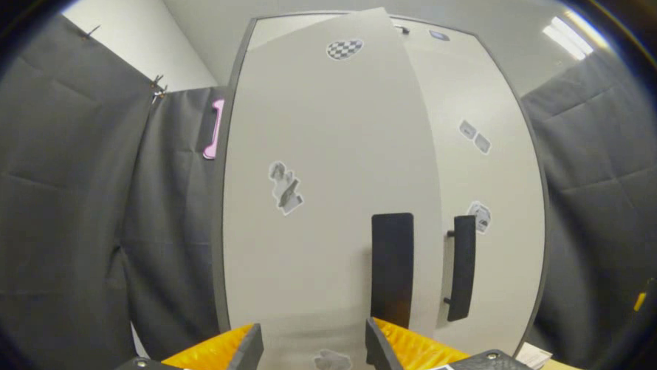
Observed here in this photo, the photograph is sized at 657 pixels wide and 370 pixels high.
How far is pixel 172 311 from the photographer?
0.627m

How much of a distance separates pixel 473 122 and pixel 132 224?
1.109 metres

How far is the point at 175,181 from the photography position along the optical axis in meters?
0.791

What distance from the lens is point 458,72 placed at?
373mm

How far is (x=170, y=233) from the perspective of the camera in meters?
0.724

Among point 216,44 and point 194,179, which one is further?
point 216,44

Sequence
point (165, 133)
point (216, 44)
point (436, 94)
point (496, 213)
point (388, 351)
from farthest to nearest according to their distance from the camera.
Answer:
point (216, 44), point (165, 133), point (436, 94), point (496, 213), point (388, 351)

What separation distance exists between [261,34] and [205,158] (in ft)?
2.101

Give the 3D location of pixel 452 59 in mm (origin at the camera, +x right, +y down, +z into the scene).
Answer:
(263, -304, 380)

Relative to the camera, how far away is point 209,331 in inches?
25.51

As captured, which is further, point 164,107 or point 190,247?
point 164,107

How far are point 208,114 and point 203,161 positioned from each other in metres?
0.263

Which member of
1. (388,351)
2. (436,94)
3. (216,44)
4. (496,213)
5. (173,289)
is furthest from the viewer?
(216,44)

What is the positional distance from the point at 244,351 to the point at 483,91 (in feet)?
1.820

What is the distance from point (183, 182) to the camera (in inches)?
31.48

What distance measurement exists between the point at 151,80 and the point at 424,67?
126.9 cm

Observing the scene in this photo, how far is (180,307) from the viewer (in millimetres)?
644

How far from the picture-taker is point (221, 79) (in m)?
2.301

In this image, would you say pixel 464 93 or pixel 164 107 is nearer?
pixel 464 93

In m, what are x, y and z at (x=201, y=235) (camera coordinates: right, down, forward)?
(-0.465, 0.202, 0.755)

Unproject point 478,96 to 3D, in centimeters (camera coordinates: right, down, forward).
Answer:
(29.2, -20.1, 36.2)

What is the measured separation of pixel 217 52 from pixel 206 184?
6.479 feet

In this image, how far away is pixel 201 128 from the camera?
89.3 cm
